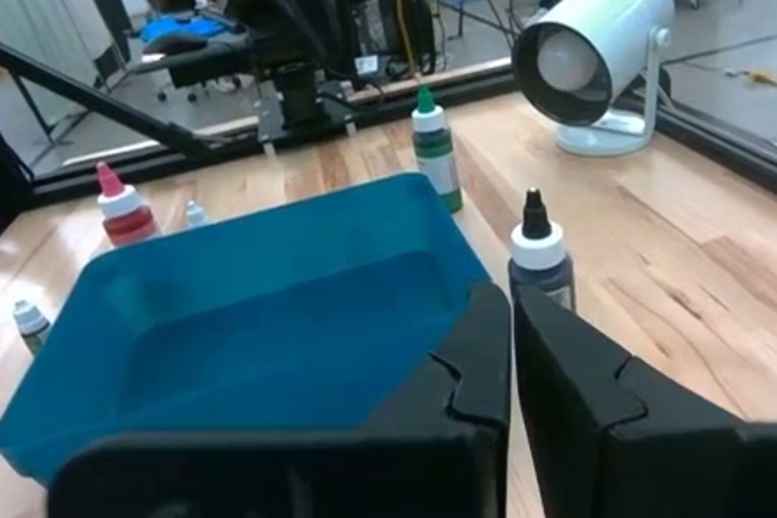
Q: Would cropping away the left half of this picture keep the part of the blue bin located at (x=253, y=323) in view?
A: no
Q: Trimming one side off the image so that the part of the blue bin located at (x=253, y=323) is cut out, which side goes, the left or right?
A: left
